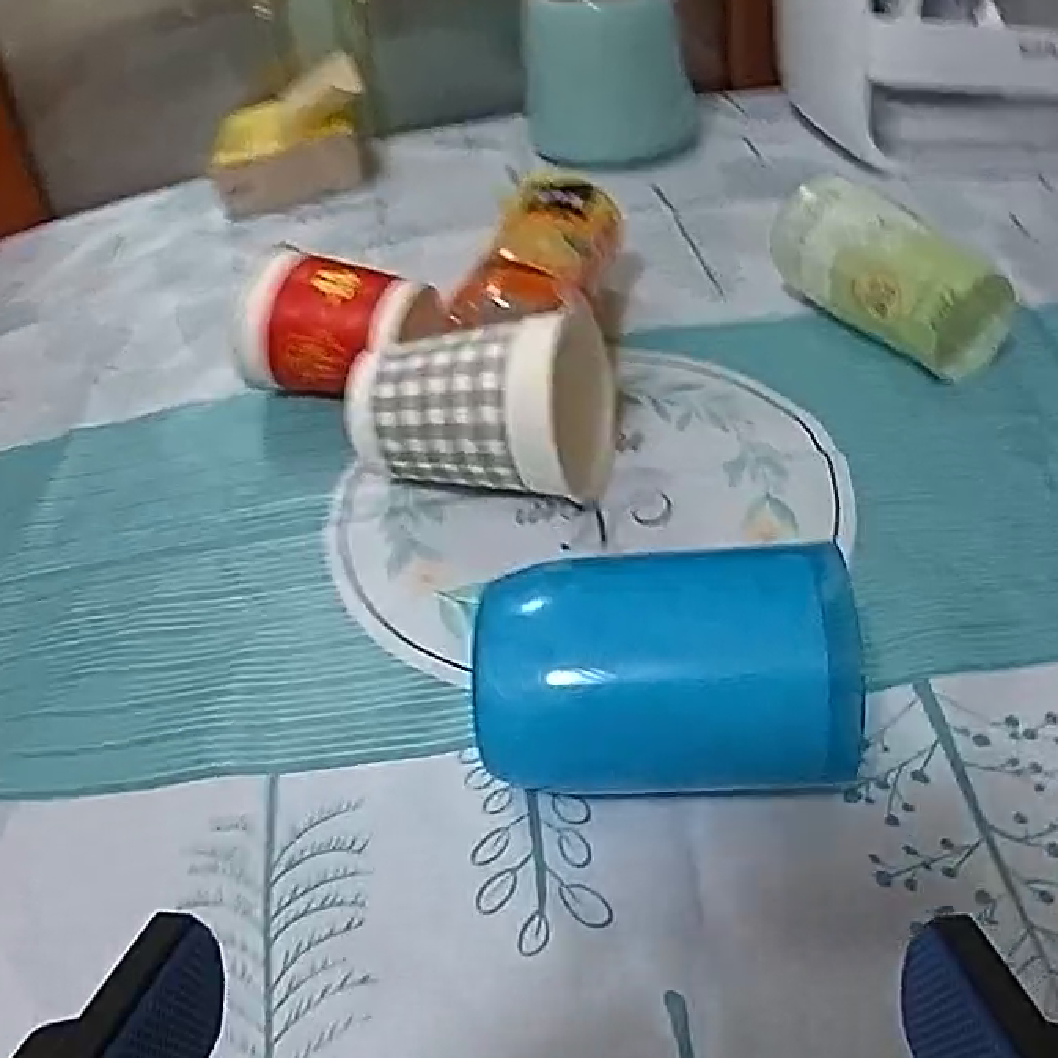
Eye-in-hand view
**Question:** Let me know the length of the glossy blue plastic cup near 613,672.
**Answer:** 9.9 centimetres.

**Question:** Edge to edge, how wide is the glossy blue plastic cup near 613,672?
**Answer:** 6.4 centimetres.

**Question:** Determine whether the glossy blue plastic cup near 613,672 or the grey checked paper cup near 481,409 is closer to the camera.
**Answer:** The glossy blue plastic cup.

